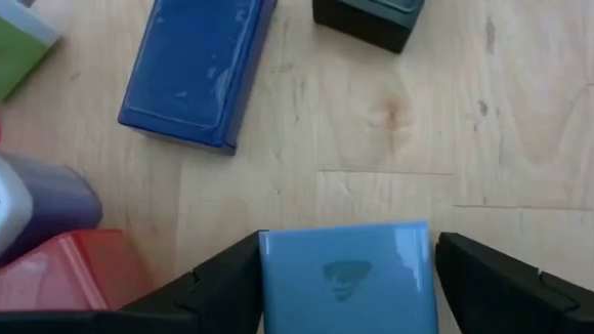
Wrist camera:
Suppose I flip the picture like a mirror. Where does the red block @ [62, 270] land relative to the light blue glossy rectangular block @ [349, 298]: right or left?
right
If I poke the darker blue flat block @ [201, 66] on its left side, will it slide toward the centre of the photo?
yes
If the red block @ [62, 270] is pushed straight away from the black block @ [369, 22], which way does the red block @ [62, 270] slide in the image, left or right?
left
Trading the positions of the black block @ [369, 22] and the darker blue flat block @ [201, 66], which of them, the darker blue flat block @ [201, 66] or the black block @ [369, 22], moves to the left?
the black block
